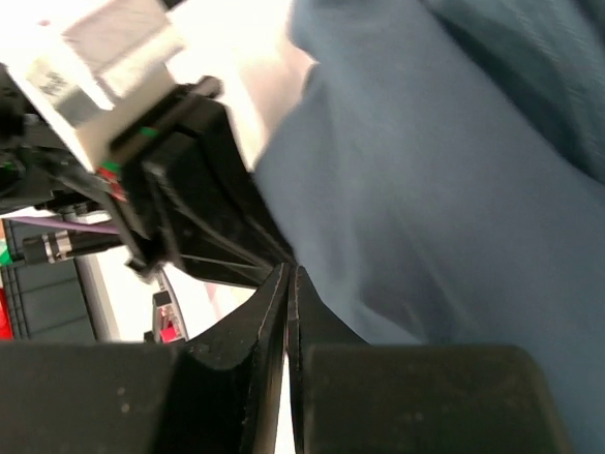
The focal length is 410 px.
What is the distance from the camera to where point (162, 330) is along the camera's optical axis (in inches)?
35.80

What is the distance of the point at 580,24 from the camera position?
0.104m

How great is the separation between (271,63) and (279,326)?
0.208m

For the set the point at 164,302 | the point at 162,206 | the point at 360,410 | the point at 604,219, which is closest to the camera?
the point at 360,410

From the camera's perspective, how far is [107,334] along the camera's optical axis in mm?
2055

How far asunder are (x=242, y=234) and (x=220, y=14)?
19.3cm

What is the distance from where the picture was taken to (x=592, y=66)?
0.104 metres

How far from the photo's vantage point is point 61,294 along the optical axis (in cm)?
214.4

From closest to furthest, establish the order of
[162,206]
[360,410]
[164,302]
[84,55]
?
[360,410]
[84,55]
[162,206]
[164,302]

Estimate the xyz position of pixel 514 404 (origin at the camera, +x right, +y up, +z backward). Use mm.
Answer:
(16, -13, -30)

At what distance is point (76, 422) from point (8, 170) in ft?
0.830

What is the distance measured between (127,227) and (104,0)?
10.7 centimetres

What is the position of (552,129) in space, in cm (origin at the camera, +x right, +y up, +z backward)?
(7.4, 2.9, -11.7)

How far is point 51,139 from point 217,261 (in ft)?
0.341

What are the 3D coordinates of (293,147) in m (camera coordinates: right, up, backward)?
(-0.004, 0.037, -0.187)

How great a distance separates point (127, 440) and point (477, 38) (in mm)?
144

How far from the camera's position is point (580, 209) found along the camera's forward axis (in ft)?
0.326

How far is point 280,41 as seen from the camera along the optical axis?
9.45 inches

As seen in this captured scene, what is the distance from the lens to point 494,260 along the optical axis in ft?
0.357

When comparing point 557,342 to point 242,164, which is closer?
point 557,342

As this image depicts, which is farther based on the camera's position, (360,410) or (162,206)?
(162,206)

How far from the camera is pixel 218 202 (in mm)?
196

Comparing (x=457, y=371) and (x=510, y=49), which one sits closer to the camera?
(x=457, y=371)
